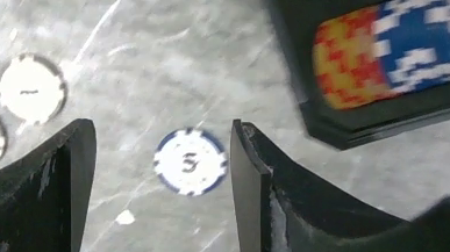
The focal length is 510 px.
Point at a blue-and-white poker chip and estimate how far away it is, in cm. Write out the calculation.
Position in the image: (188, 159)
Edge pixels: (166, 137), (215, 186)
Apparent span = sqrt((215 - 166)**2 + (186 - 137)**2) = 69 px
Real span ~ 3.9 cm
Depth = focal length * real span / apparent span = 510 * 3.9 / 69 = 28.8 cm
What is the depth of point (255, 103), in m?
0.270
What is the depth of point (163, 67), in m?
0.272
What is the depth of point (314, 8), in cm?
19.9
